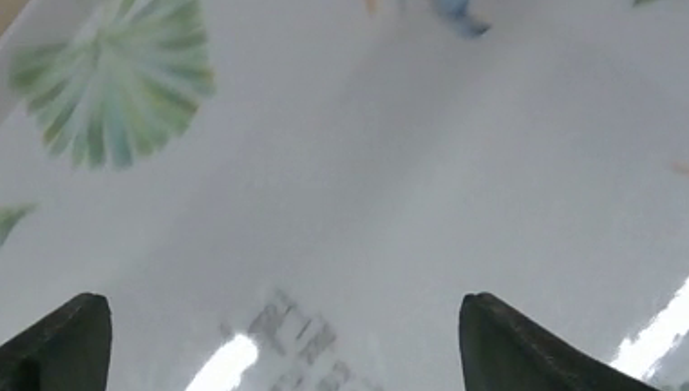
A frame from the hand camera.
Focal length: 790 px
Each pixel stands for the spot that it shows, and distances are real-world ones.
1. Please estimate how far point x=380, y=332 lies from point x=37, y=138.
Around 0.134 metres.
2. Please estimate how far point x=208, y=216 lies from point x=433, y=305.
Around 0.079 metres.
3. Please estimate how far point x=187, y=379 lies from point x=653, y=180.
Around 0.163 metres.
